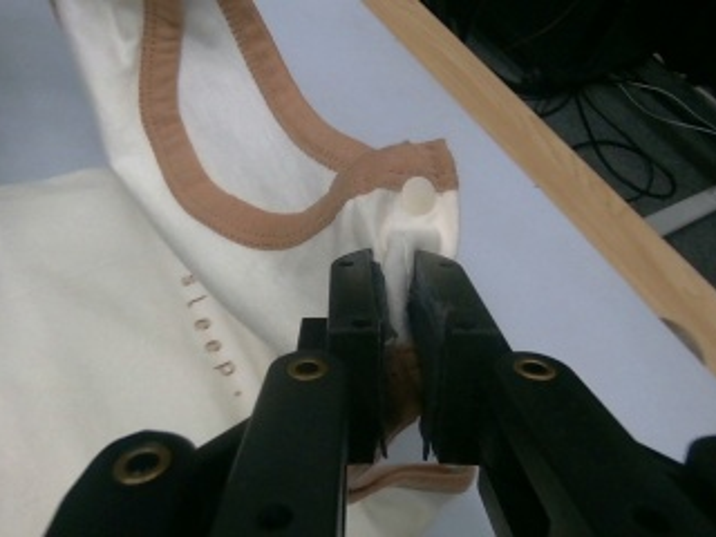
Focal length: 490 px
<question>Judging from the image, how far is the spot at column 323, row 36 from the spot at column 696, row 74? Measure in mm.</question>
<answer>Approx. 2066 millimeters.</answer>
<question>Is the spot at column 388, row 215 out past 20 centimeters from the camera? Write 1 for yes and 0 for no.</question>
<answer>0</answer>
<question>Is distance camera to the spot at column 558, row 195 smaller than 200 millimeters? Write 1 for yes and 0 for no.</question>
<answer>0</answer>
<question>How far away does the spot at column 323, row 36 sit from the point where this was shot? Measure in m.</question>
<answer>Approx. 0.44 meters.</answer>
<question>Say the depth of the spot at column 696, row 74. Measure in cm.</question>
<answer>Approx. 191 centimeters.</answer>
